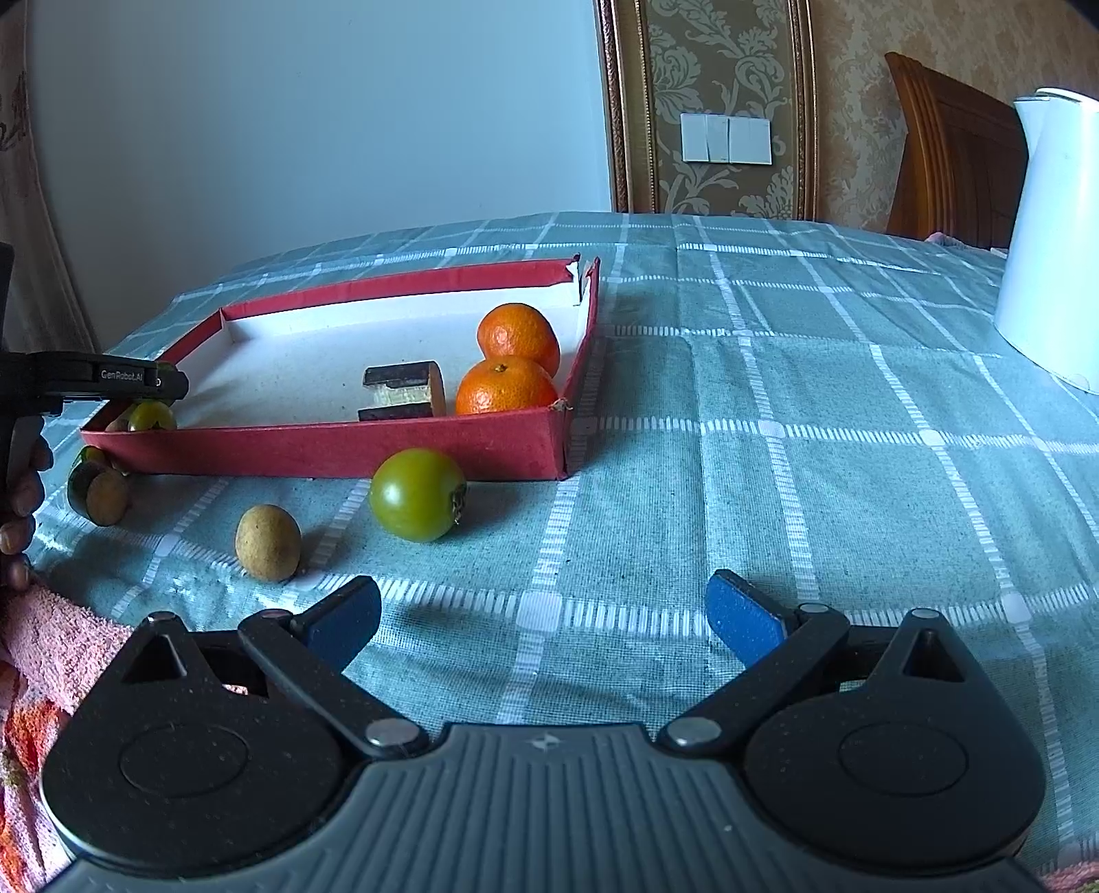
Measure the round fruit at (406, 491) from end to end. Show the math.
True span ≈ 3.4 cm
Edge pixels: (372, 483), (463, 505)
Span in pixels = √((463 − 372)² + (505 − 483)²) = 94 px
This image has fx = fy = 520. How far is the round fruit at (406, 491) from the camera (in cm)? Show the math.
Depth = focal length × true span ÷ span in pixels = 520 × 3.4 ÷ 94 = 18.8 cm
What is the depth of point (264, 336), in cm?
37.6
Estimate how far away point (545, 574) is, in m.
0.168
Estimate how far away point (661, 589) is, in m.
0.161
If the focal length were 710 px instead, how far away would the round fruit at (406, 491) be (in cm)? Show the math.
Depth = focal length × true span ÷ span in pixels = 710 × 3.4 ÷ 94 = 25.7 cm
